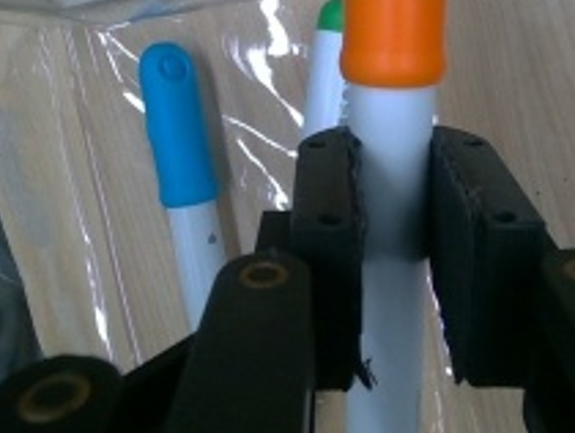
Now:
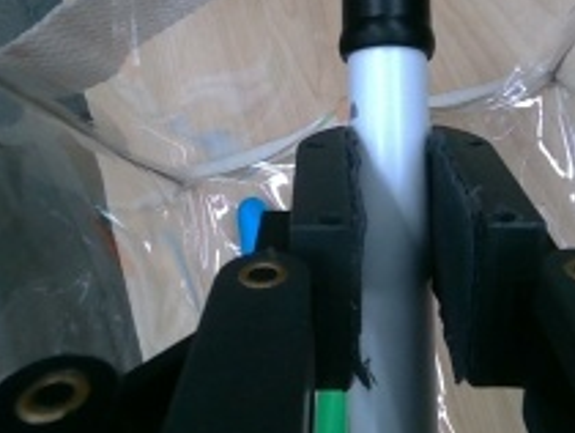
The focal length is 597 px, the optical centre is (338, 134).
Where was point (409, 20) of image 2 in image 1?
moved
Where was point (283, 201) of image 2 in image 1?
[222, 48]
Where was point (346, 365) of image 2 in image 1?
on the gripper
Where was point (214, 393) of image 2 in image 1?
on the gripper
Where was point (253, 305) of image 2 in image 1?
on the gripper
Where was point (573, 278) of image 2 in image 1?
on the gripper
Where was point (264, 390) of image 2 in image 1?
on the gripper
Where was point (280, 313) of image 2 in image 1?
on the gripper
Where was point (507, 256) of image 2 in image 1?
on the gripper
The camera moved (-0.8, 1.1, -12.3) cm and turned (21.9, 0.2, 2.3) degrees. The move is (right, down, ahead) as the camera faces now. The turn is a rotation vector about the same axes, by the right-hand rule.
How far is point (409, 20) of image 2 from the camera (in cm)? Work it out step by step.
Match in image 1: it moved, so can't triangulate
Estimated depth ≈ 12.2 cm
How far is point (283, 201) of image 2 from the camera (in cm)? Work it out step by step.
Match in image 1: (222, 48)
Lens distortion: small
Without the rotation = (222, 48) rotated by (-21.9, -0.2, -2.3) degrees = (219, 284)
Disparity in y = 284 − 201 = 83 px
Pixels from centre = 284 − 134 = 150 px
Depth = (focal length × move down − pixels from centre × move ahead) ÷ disparity = (597 × 1.1 − 150 × (-12.3)) ÷ 83 = (656.7 − (-1845)) ÷ 83 = 2501.7 ÷ 83 = 30.1 cm
